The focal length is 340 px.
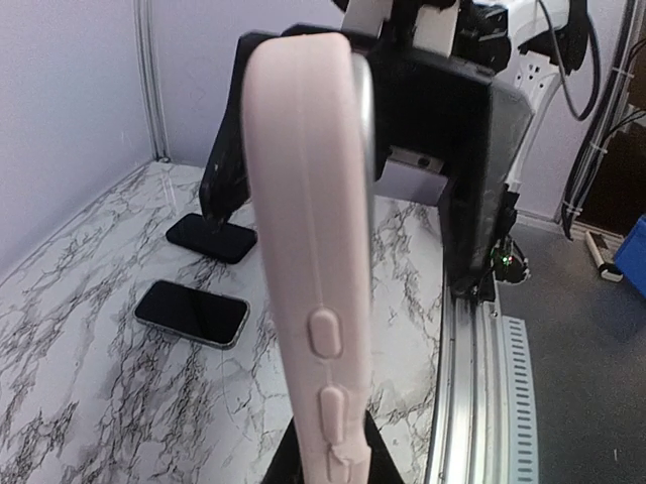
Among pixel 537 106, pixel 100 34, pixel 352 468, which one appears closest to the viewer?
pixel 352 468

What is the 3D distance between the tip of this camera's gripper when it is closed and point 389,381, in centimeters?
28.8

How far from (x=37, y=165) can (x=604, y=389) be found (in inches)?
39.83

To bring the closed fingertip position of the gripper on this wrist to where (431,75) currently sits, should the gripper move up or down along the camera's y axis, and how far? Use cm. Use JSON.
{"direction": "up", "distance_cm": 12.4}

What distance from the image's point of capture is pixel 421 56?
0.126 m

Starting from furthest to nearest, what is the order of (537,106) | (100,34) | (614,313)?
(100,34), (614,313), (537,106)

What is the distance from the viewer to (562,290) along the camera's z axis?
18.99 inches

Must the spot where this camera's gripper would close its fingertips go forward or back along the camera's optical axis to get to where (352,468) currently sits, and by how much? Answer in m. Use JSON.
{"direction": "back", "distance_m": 0.026}

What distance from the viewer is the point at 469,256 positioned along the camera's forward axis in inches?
3.68

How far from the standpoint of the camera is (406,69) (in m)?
0.123

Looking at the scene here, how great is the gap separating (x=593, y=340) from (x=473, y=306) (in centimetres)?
21.1

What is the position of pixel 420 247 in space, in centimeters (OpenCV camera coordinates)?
(14.9, -0.2, 54.4)

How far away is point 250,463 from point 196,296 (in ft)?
0.748

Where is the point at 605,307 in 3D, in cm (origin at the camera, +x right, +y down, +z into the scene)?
(47.9, 10.1, 45.2)

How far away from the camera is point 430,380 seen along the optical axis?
0.358 meters

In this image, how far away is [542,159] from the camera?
0.597 m

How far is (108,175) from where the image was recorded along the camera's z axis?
0.673 metres

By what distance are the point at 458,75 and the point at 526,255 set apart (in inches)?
21.00

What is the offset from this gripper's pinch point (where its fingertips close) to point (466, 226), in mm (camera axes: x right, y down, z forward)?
(41, -60, 5)

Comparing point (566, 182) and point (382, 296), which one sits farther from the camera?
point (566, 182)

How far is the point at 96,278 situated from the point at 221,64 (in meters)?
0.520

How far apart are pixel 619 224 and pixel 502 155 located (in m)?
0.856

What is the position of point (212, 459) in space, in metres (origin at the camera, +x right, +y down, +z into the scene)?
(-0.114, 0.205, 0.275)

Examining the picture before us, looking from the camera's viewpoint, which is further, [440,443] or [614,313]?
[614,313]

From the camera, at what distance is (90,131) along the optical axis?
58.5cm

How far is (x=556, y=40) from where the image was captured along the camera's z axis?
0.994ft

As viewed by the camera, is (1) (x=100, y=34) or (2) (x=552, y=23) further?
(1) (x=100, y=34)
